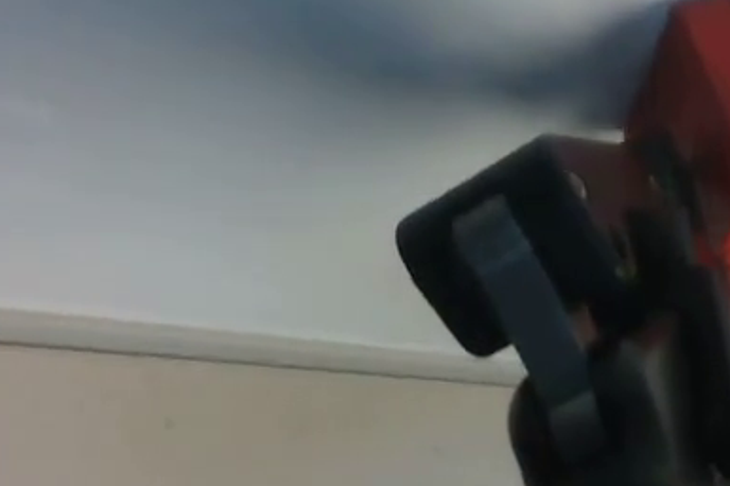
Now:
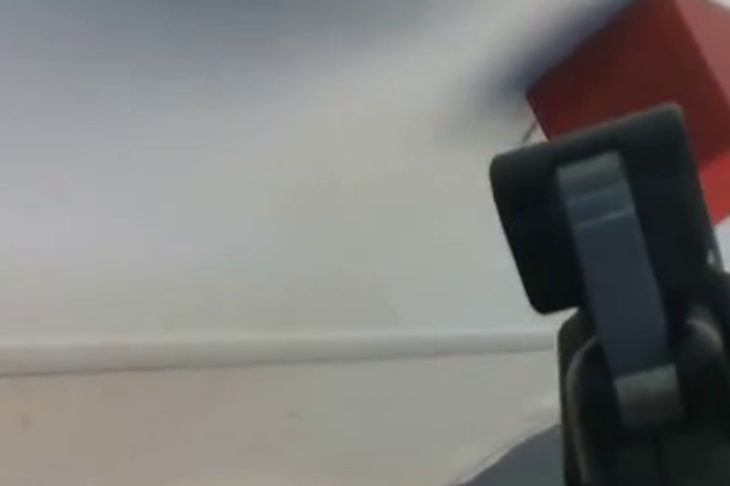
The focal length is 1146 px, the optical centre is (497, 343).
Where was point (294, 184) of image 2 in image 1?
[481, 156]
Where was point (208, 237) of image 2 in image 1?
[382, 214]
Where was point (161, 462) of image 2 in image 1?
out of view
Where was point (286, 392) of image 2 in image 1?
[438, 423]
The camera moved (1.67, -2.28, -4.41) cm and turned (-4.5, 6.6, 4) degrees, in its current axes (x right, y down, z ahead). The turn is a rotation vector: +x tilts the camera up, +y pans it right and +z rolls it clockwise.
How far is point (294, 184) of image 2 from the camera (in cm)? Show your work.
In image 1: (481, 156)
Lens distortion: small
With the camera's turn undone = (481, 156) rotated by (4.5, -6.6, -4) degrees = (330, 66)
Disparity in y = 66 - 184 = -118 px
Pixels from centre = 66 - 343 = -277 px
Depth = (focal length * move down - pixels from centre * move ahead) / disparity = (1146 * (-2.28) - (-277) * (-4.41)) / (-118) = (-2612.88 - 1221.57) / (-118) = -3834.45 / (-118) = 32.5 cm
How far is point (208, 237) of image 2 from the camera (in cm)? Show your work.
In image 1: (382, 214)
Lens distortion: small
With the camera's turn undone = (382, 214) rotated by (4.5, -6.6, -4) degrees = (232, 132)
Disparity in y = 132 - 237 = -105 px
Pixels from centre = 132 - 343 = -211 px
Depth = (focal length * move down - pixels from centre * move ahead) / disparity = (1146 * (-2.28) - (-211) * (-4.41)) / (-105) = (-2612.88 - 930.51) / (-105) = -3543.39 / (-105) = 33.7 cm
